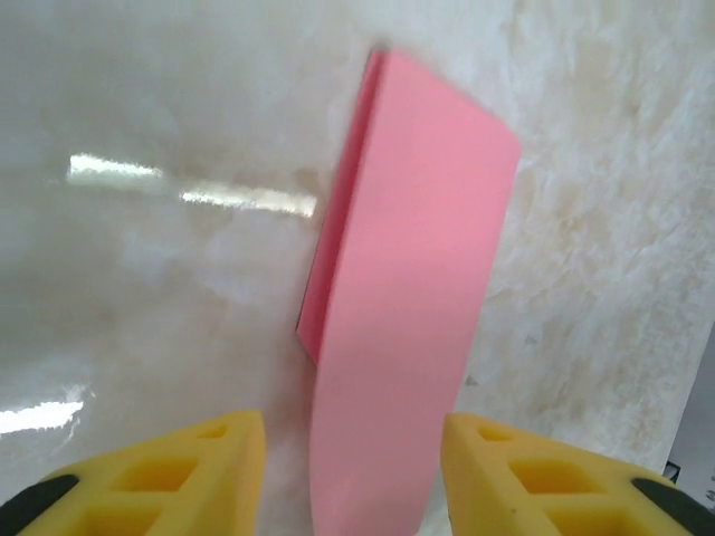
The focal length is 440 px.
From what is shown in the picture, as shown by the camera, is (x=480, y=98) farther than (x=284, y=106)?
Yes

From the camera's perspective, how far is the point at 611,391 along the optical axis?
0.362 meters

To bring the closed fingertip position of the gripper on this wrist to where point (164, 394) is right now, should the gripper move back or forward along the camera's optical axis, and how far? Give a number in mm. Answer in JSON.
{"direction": "forward", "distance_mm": 34}

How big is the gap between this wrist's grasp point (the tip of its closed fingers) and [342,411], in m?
0.081

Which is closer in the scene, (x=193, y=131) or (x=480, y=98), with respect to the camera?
(x=193, y=131)

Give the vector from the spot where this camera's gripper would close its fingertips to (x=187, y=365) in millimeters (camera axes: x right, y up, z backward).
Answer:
(-49, 6, -36)

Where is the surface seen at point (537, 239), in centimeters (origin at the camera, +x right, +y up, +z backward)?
(9.9, 1.7, -23.0)

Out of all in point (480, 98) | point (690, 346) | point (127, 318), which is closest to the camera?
point (127, 318)

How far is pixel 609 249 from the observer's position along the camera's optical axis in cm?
28.9

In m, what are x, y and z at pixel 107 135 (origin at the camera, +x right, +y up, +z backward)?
(-0.057, 0.032, -0.103)

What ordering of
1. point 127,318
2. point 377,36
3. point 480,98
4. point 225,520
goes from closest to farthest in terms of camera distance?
point 225,520 → point 127,318 → point 377,36 → point 480,98

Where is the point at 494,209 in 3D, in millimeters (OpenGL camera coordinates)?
(65, 28, -200)

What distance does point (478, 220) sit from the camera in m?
0.194

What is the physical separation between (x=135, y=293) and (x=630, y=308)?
1.170ft

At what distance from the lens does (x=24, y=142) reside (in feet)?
0.308

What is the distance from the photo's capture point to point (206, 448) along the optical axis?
7.2 centimetres

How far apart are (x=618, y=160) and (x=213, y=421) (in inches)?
11.02

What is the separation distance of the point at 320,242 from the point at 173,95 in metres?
0.062

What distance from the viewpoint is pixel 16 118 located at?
0.092 metres

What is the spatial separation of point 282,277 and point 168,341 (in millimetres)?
39

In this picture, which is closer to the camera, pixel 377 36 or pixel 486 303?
pixel 377 36

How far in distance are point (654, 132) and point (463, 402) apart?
223 mm

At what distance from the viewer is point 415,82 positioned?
0.154 m

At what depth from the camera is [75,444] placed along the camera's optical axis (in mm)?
116

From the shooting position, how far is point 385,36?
0.142 metres

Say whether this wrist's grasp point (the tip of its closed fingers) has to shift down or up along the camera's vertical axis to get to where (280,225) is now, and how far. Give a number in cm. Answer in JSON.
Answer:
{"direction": "up", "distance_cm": 4.9}

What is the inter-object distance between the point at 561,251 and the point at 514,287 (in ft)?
0.151
